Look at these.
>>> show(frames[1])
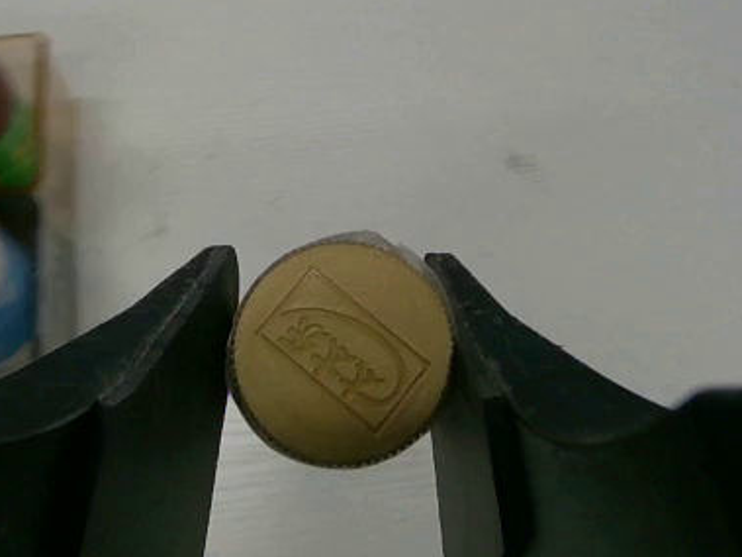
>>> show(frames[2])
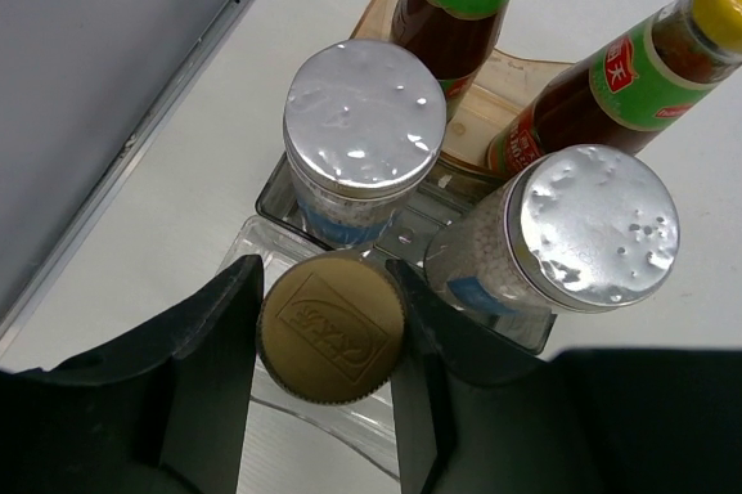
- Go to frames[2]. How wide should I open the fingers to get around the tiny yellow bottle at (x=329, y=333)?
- 3.0 cm
